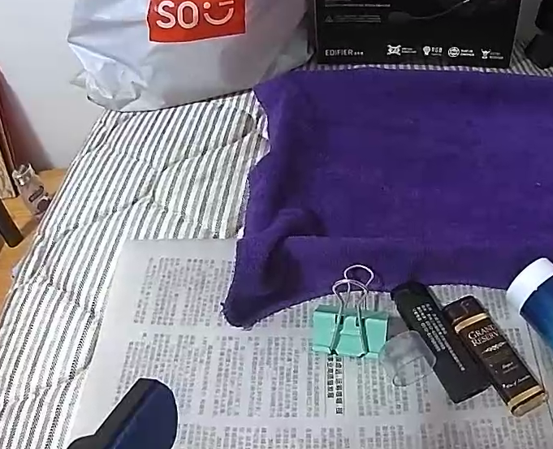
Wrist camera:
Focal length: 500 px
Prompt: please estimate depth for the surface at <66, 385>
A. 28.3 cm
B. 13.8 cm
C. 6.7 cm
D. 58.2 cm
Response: A

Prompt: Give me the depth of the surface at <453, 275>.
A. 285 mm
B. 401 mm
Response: A

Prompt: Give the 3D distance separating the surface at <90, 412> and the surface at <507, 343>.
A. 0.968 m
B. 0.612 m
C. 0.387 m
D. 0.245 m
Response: D

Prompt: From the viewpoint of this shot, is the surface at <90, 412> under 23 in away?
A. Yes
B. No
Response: A

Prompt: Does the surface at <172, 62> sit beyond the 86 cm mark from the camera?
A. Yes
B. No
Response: B

